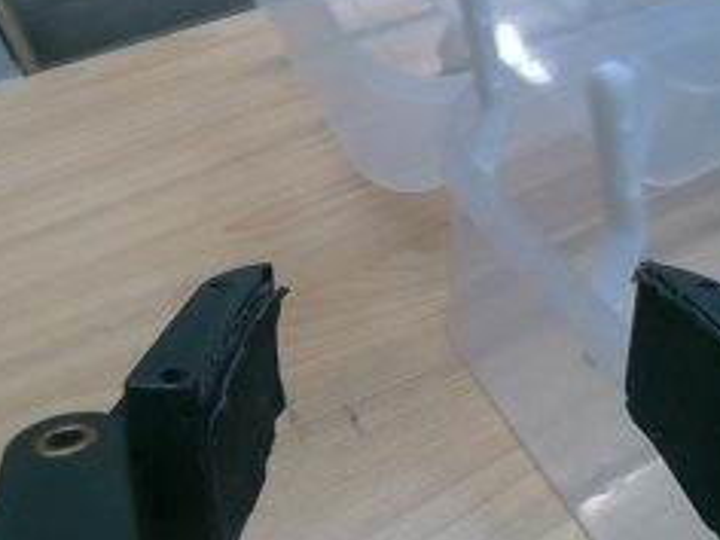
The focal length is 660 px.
Question: What's the range from the camera to the surface at (276,474), in centimetres? Answer in JSON.
Answer: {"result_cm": 24.3}

Question: Tell me by how much the surface at (1,300) is farther from the camera than the surface at (340,520). Give it in centimetres. Answer in JSON.
Answer: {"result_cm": 6.7}

Question: In this image, which is closer: the surface at (120,144) or the surface at (654,459)? Answer in JSON.
Answer: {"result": "surface at (654,459)"}

Question: Which is nearer in depth, the surface at (620,450) or the surface at (489,227)? Answer in JSON.
Answer: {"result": "surface at (489,227)"}

